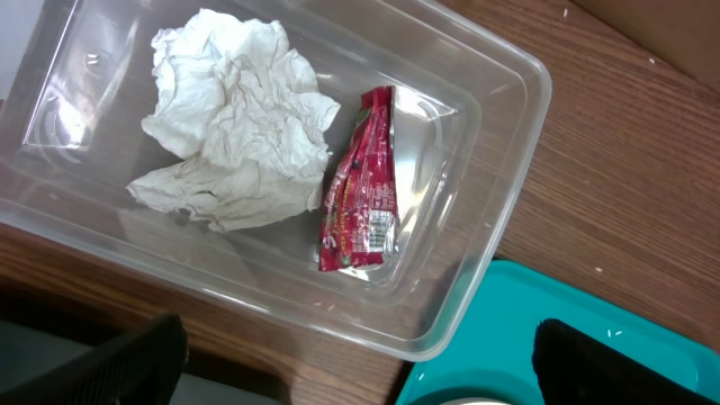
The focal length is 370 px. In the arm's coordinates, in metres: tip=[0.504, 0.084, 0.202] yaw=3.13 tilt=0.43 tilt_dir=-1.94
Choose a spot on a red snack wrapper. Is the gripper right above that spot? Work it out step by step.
Red snack wrapper: at (358, 231)
Where the gripper would land: (321, 238)
Gap right in the picture ≈ 0.028 m
Gap up in the picture ≈ 0.004 m
Picture right, in the arm's axes = (cos(yaw), sin(yaw)) = (cos(3.13), sin(3.13)) = (-1.000, 0.012)
Picture up, in the arm's axes = (-sin(yaw), cos(yaw)) = (-0.012, -1.000)
Move = gap right × picture right + gap up × picture up = 0.028 × (-1.000, 0.012) + 0.004 × (-0.012, -1.000) = (-0.028, -0.004) m
Target = tip + move = (0.504, 0.084) + (-0.028, -0.004) = (0.476, 0.080) m
Length of the move = √((-0.028)² + (-0.004)²) = 0.028 m
Lined up (within 0.02 m)? 0.028 ≥ 0.02, so no
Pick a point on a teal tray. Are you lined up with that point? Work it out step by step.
Teal tray: at (480, 367)
Where the gripper would land: (321, 238)
Gap right in the picture ≈ 0.145 m
Gap up in the picture ≈ -0.122 m
Picture right, in the arm's axes = (cos(yaw), sin(yaw)) = (cos(3.13), sin(3.13)) = (-1.000, 0.012)
Picture up, in the arm's axes = (-sin(yaw), cos(yaw)) = (-0.012, -1.000)
Move = gap right × picture right + gap up × picture up = 0.145 × (-1.000, 0.012) + (-0.122) × (-0.012, -1.000) = (-0.144, 0.124) m
Target = tip + move = (0.504, 0.084) + (-0.144, 0.124) = (0.360, 0.208) m
Length of the move = √((-0.144)² + 0.124²) = 0.190 m
Lined up (within 0.02 m)? 0.190 ≥ 0.02, so no
